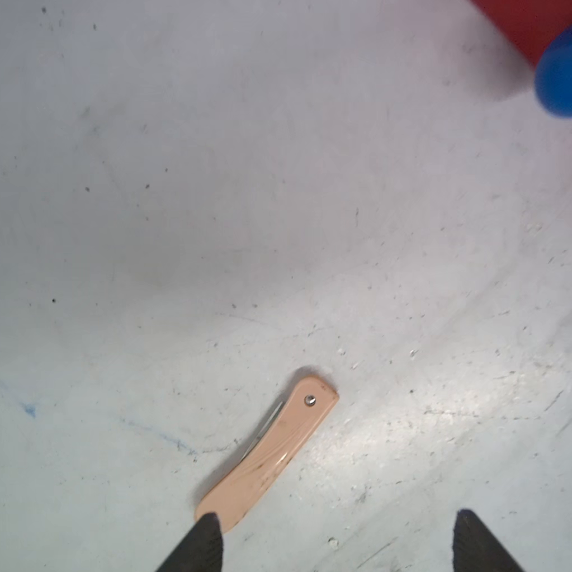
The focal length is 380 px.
Question: Does the end effector need a leftward or rightward shift to align with the loose knife?
Answer: left

Question: How far ahead of the fingertips, along the approach axis, is the loose knife? No need to be exact.
Answer: About 8 centimetres, forward only.

